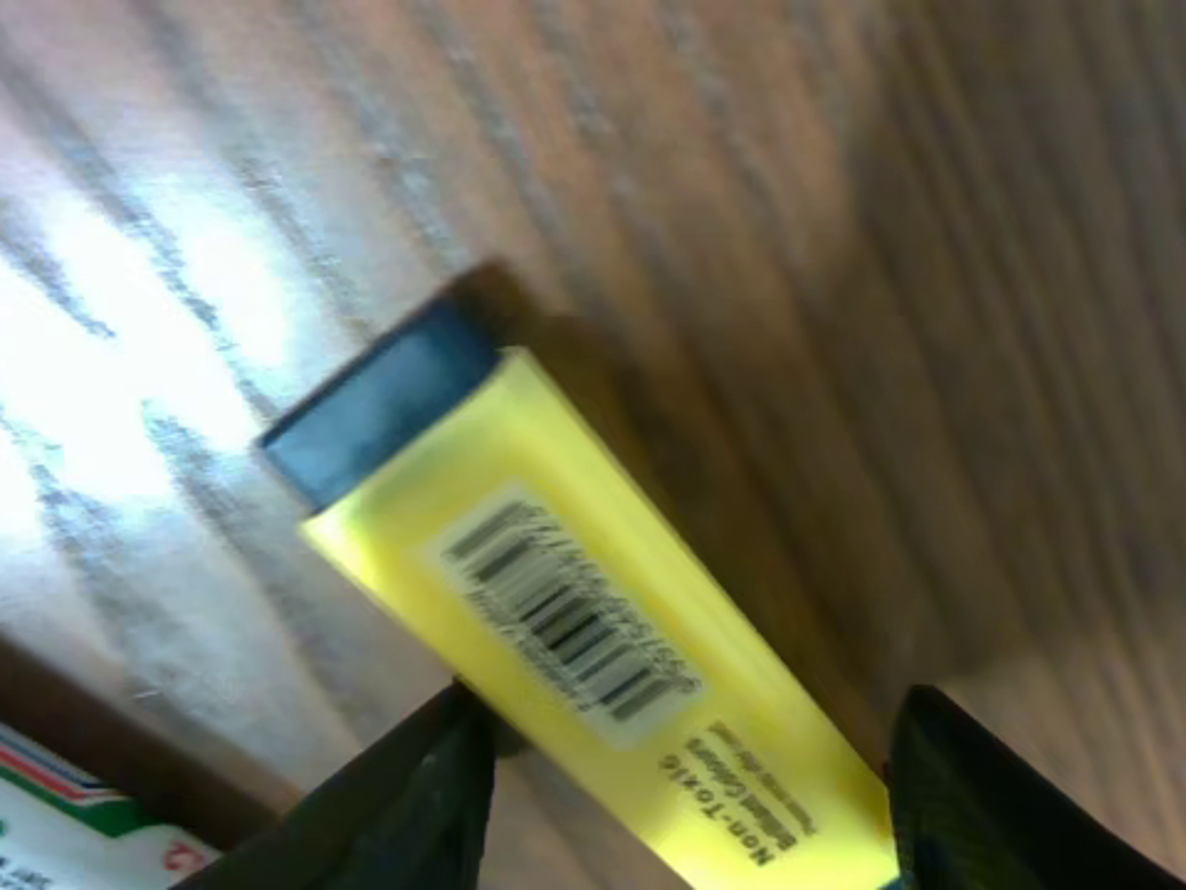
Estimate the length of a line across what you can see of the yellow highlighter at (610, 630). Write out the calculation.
Actual size ~ 2.5 cm
Edge pixels: (504, 717), (695, 561)
Size in the image = sqrt((695 - 504)**2 + (717 - 561)**2) = 247 px
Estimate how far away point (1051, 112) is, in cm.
8.2
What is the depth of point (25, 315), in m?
0.074
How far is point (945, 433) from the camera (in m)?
0.094
